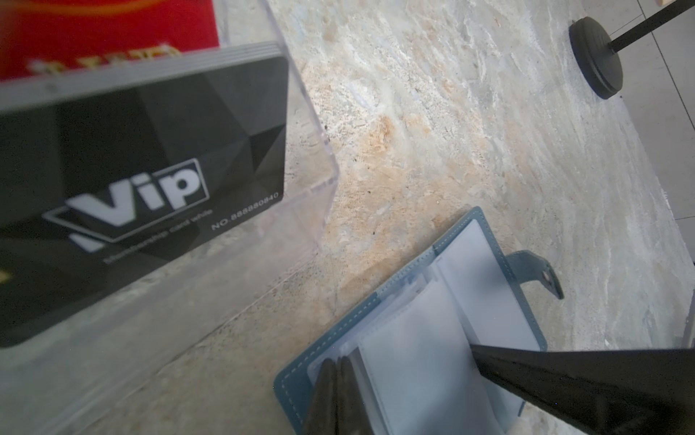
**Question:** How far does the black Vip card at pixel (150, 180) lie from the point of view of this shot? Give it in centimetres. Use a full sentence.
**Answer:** The camera is separated from the black Vip card at pixel (150, 180) by 5.7 centimetres.

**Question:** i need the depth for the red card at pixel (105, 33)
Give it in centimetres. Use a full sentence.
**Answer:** The distance from the camera to the red card at pixel (105, 33) is 5.2 centimetres.

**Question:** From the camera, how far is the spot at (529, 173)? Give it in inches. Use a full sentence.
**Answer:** The distance from the camera to the spot at (529, 173) is 8.5 inches.

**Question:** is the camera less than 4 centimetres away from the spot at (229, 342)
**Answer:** no

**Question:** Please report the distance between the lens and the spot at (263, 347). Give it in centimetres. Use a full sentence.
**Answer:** The distance from the camera to the spot at (263, 347) is 9.5 centimetres.

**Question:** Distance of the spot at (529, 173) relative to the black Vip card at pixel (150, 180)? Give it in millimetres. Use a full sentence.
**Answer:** distance from the black Vip card at pixel (150, 180) to the spot at (529, 173) is roughly 272 millimetres

